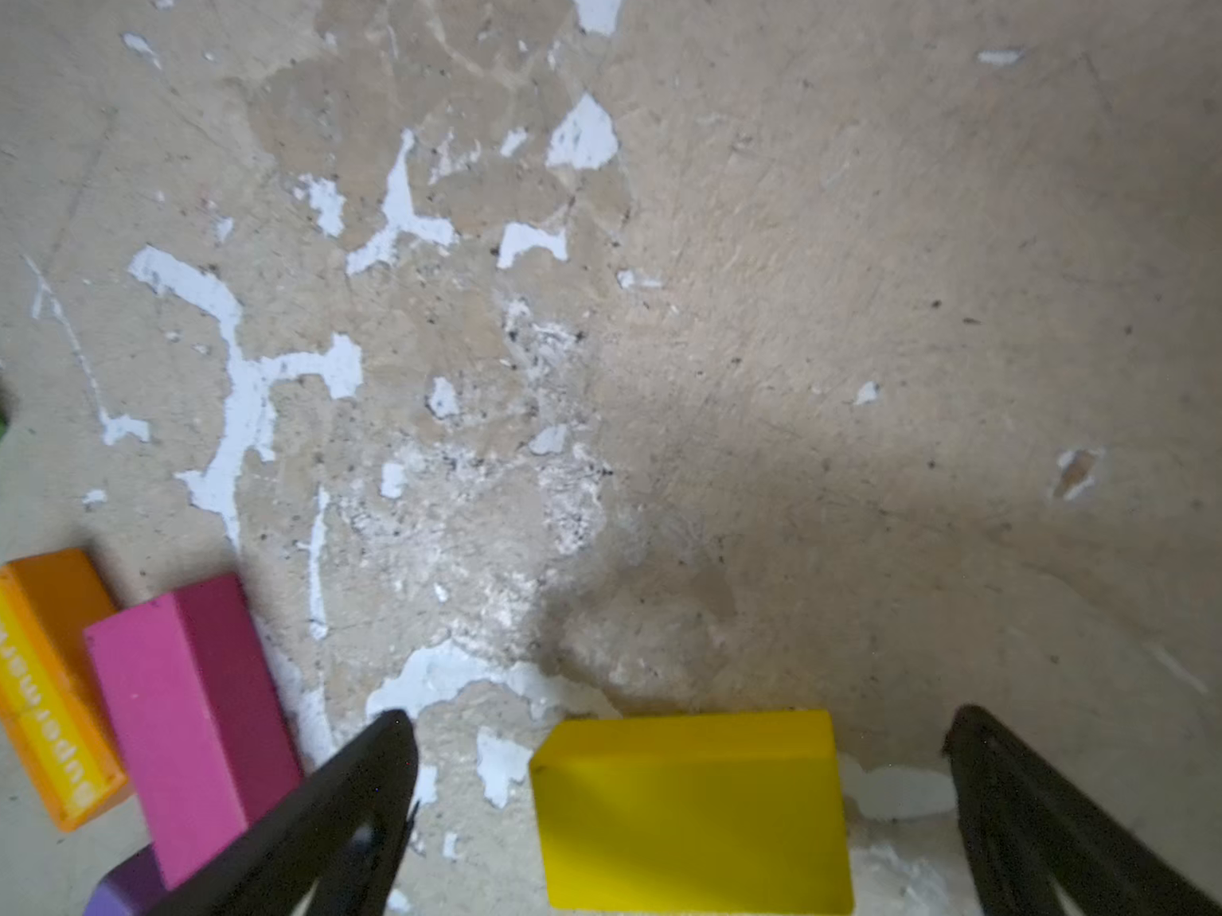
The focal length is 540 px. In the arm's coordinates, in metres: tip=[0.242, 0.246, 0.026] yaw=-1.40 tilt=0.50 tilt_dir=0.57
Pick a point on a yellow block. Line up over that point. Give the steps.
Yellow block: at (693, 813)
Where the gripper would land: (687, 705)
Gap right in the picture ≈ 0.003 m
Gap up in the picture ≈ -0.014 m
Picture right, in the arm's axes = (cos(yaw), sin(yaw)) = (cos(-1.40), sin(-1.40)) = (0.170, -0.985)
Picture up, in the arm's axes = (-sin(yaw), cos(yaw)) = (0.985, 0.170)
Move = gap right × picture right + gap up × picture up = 0.003 × (0.170, -0.985) + (-0.014) × (0.985, 0.170) = (-0.013, -0.005) m
Target = tip + move = (0.242, 0.246) + (-0.013, -0.005) = (0.229, 0.241) m
Distance to move = √((-0.013)² + (-0.005)²) = 0.014 m
Lined up before moving (within 0.02 m)? 0.014 < 0.02, so yes
